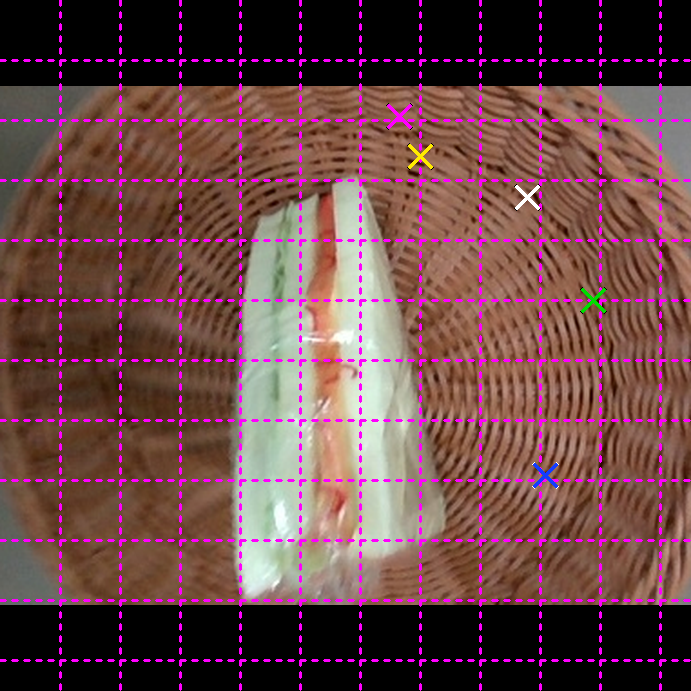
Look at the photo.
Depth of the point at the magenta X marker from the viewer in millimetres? around 281 millimeters
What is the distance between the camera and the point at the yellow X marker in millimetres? around 291 millimeters
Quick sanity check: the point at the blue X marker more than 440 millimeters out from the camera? nope
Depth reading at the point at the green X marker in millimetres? around 284 millimeters
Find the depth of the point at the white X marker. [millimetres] around 283 millimeters
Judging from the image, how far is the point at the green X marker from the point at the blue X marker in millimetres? around 79 millimeters
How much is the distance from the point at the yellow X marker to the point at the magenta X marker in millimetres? around 18 millimeters
